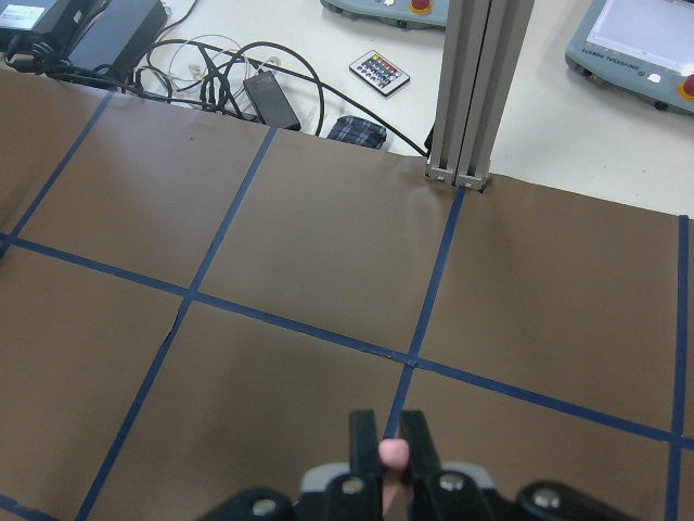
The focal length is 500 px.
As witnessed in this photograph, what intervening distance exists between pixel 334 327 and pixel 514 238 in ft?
0.71

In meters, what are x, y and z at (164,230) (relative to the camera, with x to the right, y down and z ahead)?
(-0.217, -0.030, 0.576)

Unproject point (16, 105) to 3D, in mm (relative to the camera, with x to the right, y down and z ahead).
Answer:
(-460, -207, 681)

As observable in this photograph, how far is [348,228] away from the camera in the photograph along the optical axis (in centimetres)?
56.1

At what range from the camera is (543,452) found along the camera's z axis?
0.45 m

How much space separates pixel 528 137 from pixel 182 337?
0.51m

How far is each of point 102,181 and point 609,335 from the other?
0.60m

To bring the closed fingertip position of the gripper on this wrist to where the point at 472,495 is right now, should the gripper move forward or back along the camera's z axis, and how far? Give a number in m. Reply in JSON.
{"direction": "back", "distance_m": 0.051}

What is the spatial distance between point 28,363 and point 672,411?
63.1 centimetres

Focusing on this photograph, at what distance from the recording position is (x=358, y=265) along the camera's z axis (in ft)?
1.77

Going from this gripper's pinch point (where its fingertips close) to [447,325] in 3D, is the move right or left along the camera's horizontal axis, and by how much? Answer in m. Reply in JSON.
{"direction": "right", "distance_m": 0.084}

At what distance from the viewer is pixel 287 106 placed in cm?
71.5

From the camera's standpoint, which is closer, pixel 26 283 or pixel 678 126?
pixel 26 283

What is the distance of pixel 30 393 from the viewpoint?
0.50m

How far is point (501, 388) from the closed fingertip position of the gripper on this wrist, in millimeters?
346

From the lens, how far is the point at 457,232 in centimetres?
54.9

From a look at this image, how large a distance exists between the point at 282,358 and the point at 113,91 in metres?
0.45

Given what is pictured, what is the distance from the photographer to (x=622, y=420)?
1.488 feet

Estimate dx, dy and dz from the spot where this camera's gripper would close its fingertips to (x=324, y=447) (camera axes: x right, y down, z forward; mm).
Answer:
(-37, 115, 301)

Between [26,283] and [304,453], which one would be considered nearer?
[304,453]

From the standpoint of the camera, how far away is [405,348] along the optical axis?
496 mm

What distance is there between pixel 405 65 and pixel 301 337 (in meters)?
0.47

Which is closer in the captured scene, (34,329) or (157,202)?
(34,329)

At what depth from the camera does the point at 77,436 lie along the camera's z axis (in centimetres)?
48.0

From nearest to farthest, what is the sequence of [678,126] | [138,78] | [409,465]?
1. [409,465]
2. [678,126]
3. [138,78]

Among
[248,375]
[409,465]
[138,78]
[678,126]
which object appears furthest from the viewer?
[138,78]

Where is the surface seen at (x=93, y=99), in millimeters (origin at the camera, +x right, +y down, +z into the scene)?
(-351, -213, 675)
